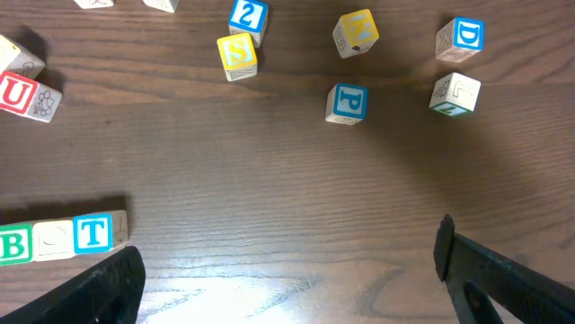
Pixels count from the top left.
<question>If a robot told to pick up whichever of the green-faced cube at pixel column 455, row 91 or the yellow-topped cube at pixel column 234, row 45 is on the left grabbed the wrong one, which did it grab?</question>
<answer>the green-faced cube</answer>
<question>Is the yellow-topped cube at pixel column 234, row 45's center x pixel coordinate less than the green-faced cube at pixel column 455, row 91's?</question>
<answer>yes</answer>
